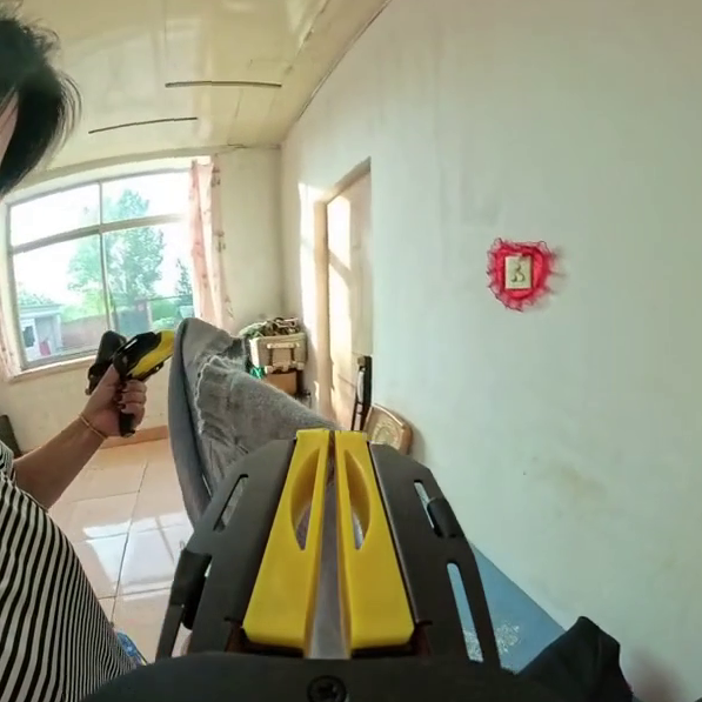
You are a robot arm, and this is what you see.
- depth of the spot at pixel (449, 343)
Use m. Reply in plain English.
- Roughly 1.47 m.
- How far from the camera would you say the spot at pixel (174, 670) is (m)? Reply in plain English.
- Roughly 0.03 m from the viewpoint.
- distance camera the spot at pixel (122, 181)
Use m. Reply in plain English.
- 2.92 m, roughly.
